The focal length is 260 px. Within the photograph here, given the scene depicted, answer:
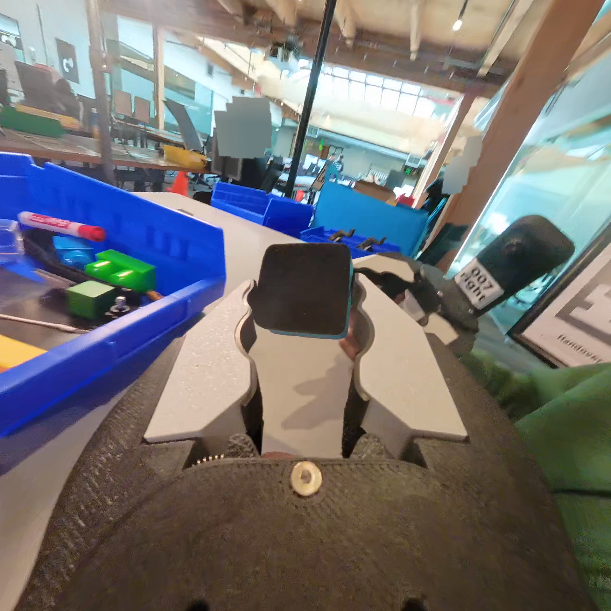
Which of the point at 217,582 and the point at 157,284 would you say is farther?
the point at 157,284

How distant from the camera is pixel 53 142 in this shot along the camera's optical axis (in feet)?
4.982

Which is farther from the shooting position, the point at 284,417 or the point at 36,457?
the point at 284,417

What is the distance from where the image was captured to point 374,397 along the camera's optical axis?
0.228ft

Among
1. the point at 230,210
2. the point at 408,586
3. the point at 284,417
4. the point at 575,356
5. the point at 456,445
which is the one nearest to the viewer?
the point at 408,586

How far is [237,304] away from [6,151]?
6.071 ft

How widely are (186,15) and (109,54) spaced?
1632 mm

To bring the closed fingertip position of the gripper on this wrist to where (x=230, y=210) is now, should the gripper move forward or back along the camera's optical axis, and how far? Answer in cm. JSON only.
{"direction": "forward", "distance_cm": 60.8}

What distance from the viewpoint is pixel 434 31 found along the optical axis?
410.6 centimetres

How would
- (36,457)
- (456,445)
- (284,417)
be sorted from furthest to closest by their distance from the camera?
(284,417)
(36,457)
(456,445)

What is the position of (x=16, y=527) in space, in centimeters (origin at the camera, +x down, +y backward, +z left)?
(10.8, -12.4, 14.0)

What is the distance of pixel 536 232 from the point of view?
0.189 m

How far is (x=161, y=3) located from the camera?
15.381 feet

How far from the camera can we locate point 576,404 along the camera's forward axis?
8.56 inches

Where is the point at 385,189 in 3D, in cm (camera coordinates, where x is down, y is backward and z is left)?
(-49.2, -108.8, -33.8)

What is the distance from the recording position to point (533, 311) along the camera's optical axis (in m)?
0.600

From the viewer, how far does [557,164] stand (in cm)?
368.2

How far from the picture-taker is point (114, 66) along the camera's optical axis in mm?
4650

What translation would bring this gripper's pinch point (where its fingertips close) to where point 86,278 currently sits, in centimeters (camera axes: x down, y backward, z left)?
(-1.1, -11.9, 23.2)

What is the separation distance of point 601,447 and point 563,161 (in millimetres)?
5284

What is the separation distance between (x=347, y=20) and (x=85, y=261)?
6209 millimetres

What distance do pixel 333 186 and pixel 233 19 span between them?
21.651 feet

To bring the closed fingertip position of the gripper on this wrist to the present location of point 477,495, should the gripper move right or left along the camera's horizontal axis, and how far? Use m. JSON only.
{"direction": "right", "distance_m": 0.034}

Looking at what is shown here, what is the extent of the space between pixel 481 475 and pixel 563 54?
6.357 ft

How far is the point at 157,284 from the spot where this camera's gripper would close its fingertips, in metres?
0.245

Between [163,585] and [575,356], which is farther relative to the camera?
[575,356]

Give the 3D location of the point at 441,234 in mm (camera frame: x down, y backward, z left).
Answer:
(-289, -1046, -554)
